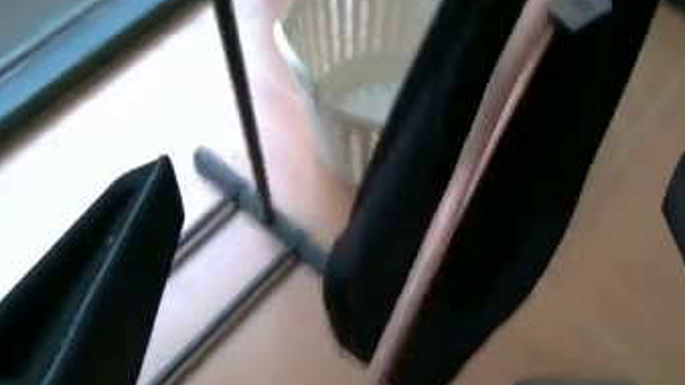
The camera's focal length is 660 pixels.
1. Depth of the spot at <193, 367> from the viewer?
Approx. 119.2 centimeters
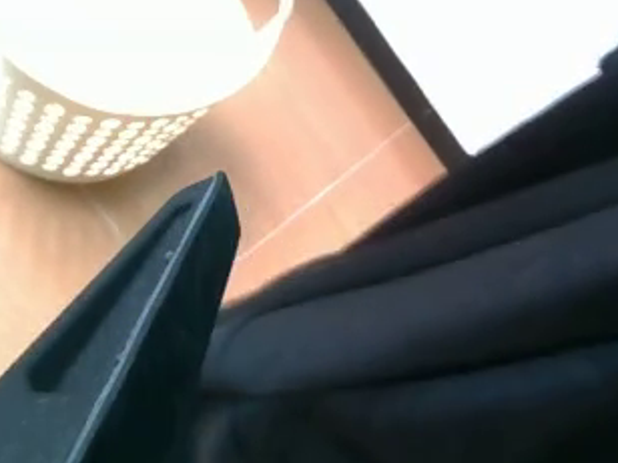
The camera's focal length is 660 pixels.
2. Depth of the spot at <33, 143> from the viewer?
Approx. 103.8 centimeters
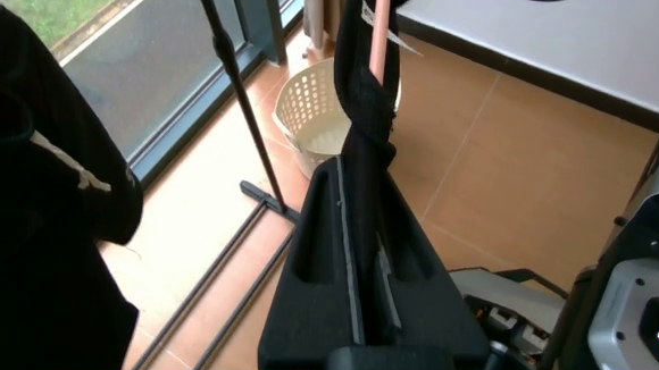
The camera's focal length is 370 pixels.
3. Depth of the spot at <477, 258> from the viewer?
Approx. 128.8 centimeters
